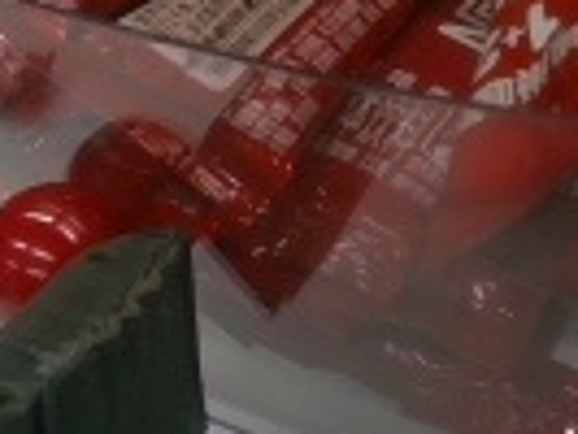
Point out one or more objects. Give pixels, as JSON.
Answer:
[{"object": "clear bin", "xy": [315, 106]}]

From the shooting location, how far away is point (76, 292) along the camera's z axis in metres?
0.083

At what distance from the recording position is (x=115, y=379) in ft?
0.252

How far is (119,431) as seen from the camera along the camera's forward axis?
77 mm

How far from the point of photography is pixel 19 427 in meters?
0.066

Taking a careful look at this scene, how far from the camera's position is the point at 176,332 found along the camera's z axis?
0.087 meters
